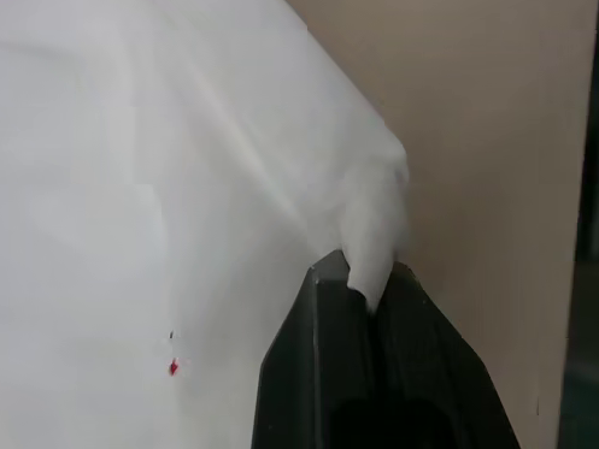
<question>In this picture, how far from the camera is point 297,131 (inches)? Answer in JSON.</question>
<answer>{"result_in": 4.0}</answer>
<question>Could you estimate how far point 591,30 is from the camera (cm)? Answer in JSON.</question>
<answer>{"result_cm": 13.6}</answer>
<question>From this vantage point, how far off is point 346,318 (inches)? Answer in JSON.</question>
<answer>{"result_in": 2.6}</answer>
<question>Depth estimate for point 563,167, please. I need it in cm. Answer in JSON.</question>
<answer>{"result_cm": 12.6}</answer>
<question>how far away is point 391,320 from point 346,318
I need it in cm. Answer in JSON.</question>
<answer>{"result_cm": 0.6}</answer>
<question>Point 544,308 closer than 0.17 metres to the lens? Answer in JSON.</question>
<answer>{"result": true}</answer>
